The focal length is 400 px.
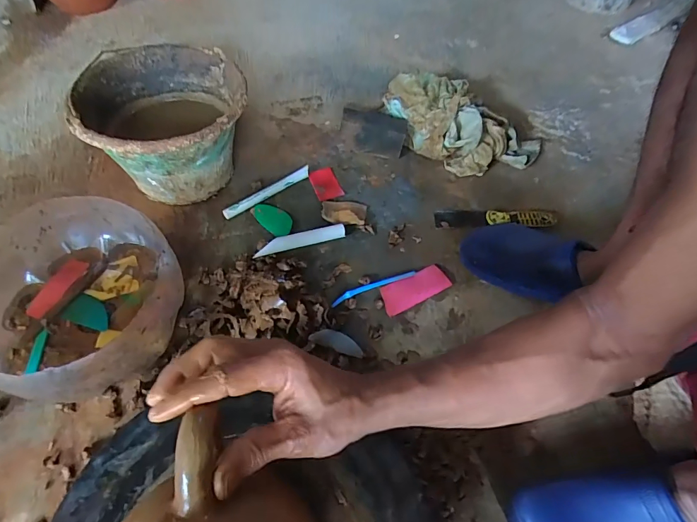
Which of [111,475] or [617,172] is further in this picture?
[617,172]

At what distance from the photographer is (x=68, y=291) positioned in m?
0.526

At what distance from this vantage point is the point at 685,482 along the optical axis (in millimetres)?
397

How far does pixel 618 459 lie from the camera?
487mm

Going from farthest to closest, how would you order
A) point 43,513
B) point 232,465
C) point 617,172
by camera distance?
1. point 617,172
2. point 43,513
3. point 232,465

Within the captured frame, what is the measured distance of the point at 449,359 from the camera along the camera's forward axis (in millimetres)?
341

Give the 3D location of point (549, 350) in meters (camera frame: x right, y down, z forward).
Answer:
(0.161, 0.072, 0.331)

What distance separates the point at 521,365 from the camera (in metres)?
0.329

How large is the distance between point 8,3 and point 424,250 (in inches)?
48.49

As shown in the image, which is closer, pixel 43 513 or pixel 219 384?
pixel 219 384

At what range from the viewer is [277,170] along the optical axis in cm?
73.0

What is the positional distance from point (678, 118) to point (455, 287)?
12.46 inches

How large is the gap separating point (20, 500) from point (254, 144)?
0.609 m

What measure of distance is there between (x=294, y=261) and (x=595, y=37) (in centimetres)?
96.5

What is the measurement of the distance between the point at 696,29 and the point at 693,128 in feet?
0.248

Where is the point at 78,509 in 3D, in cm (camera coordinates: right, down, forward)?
(-24.2, 22.2, 34.4)

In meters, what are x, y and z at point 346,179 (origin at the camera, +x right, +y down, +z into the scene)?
(-0.005, -0.145, 0.716)

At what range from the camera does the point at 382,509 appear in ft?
1.197

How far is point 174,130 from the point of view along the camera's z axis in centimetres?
66.7

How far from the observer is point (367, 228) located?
0.645m

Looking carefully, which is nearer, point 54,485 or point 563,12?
point 54,485

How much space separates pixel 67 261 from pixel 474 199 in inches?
24.99

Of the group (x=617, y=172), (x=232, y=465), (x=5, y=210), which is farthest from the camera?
(x=617, y=172)
